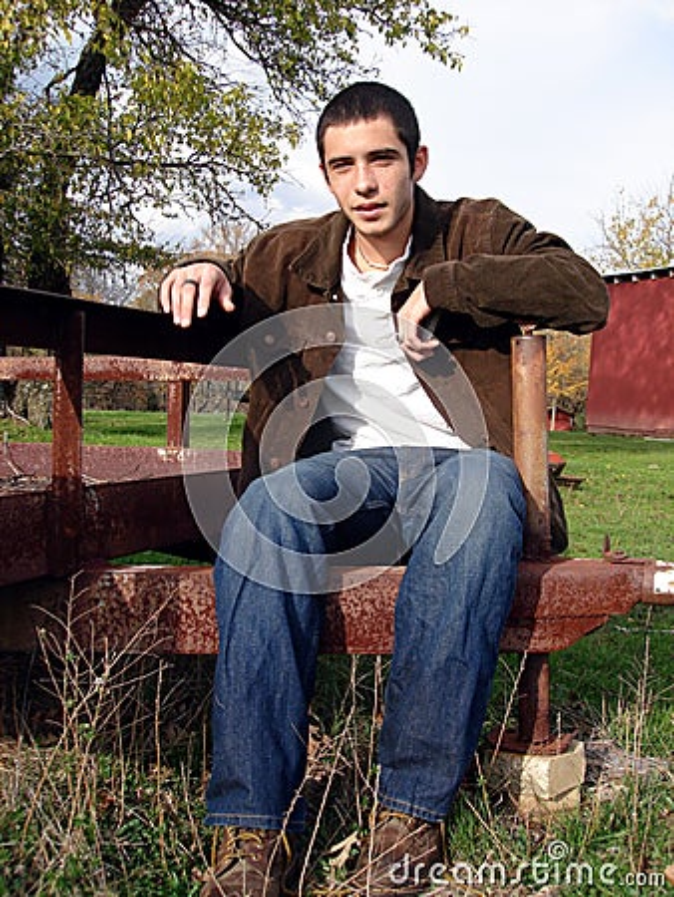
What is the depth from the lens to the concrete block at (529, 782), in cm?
273.4
